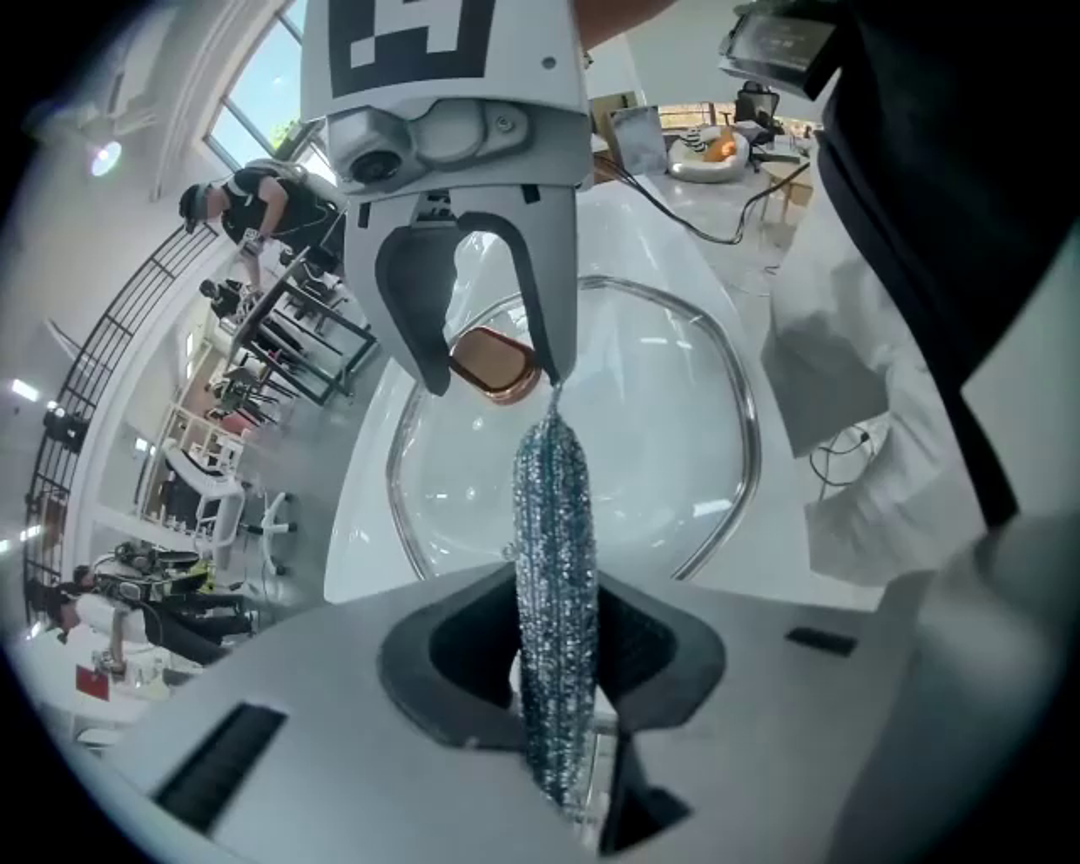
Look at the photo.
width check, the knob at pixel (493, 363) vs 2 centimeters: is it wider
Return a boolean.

True

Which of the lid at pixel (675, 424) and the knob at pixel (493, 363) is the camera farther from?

lid

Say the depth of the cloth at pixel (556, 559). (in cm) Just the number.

6.6

